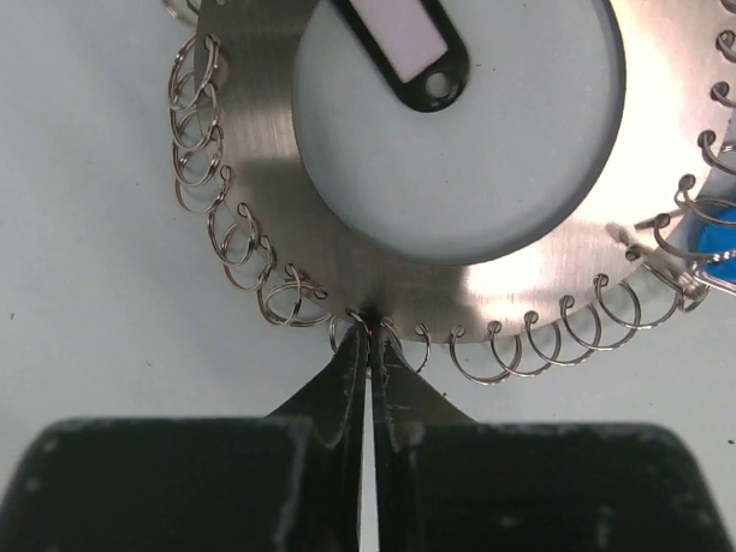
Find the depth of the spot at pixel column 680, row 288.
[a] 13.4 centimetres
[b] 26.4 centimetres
[a]
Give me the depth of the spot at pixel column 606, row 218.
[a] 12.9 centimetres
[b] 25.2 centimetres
[a]
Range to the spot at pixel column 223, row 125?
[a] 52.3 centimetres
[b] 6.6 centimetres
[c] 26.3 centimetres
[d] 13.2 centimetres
[d]
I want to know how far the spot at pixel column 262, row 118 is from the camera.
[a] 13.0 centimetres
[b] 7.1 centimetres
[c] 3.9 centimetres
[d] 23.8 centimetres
[a]
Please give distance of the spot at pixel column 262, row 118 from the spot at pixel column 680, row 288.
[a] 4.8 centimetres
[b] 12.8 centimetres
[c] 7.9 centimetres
[b]
